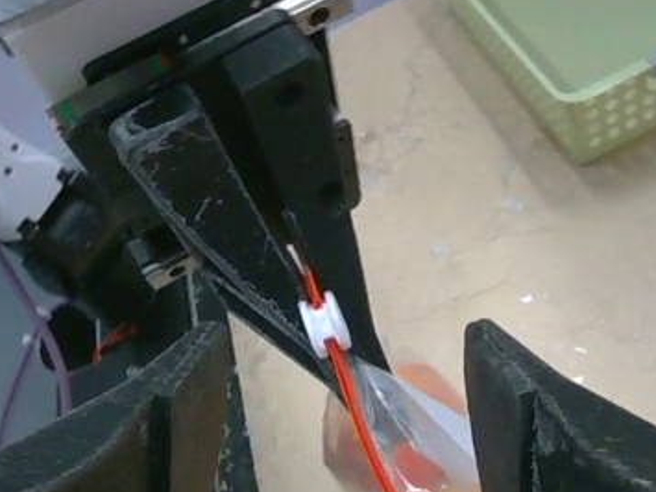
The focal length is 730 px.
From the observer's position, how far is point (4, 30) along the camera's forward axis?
4.89 inches

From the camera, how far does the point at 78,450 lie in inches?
3.22

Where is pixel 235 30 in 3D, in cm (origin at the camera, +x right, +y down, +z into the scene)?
(-2.2, -5.0, 17.1)

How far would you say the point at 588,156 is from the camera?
0.550m

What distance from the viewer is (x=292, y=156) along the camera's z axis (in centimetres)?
18.3

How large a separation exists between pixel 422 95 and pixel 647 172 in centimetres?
22.5

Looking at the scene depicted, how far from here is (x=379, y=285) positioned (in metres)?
0.570

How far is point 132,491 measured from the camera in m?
0.085

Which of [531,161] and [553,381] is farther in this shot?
[531,161]

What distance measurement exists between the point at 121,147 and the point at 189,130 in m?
0.016

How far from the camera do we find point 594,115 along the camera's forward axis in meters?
0.513

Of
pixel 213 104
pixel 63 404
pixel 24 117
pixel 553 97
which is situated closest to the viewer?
pixel 213 104

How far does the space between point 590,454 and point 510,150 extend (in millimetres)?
541

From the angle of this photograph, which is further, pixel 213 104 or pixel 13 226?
pixel 13 226

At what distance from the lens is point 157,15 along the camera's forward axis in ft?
0.558

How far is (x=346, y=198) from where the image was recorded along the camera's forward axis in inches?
7.75

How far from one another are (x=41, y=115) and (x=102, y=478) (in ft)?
2.708

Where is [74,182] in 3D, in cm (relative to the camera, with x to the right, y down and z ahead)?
(-18.8, -4.7, 54.6)

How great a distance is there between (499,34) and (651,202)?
0.562 feet

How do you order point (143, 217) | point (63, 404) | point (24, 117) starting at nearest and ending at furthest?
point (143, 217), point (63, 404), point (24, 117)

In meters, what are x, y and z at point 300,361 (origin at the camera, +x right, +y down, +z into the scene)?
(-0.009, 0.037, 0.232)

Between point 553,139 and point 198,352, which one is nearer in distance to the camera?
point 198,352

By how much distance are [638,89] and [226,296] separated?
39.0cm
